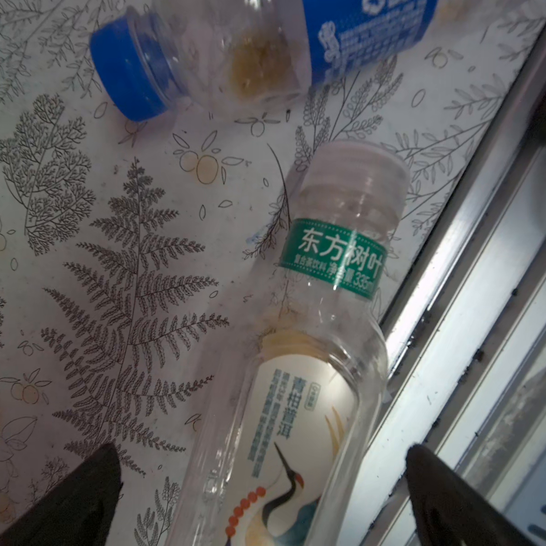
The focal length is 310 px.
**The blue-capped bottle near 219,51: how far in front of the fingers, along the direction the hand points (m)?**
0.068 m along the approach axis.

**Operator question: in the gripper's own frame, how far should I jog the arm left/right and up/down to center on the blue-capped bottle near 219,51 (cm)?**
Shift 1.7 cm left and 10.8 cm up.

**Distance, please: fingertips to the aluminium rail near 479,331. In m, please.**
Distance is 0.118 m.

